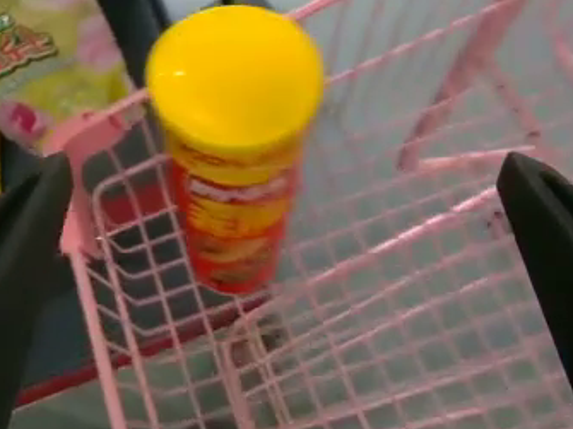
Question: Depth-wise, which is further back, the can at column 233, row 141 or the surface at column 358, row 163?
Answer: The farther one is the surface at column 358, row 163.

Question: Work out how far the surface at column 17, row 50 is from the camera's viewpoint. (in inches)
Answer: I'd say 16.9 in.

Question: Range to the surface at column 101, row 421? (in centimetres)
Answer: Looks like 92.5 cm.

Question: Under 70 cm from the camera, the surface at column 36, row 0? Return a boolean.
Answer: True

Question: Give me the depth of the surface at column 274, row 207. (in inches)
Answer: Its depth is about 10.6 in.

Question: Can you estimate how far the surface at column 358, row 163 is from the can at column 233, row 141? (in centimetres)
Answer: Just about 86.7 cm.

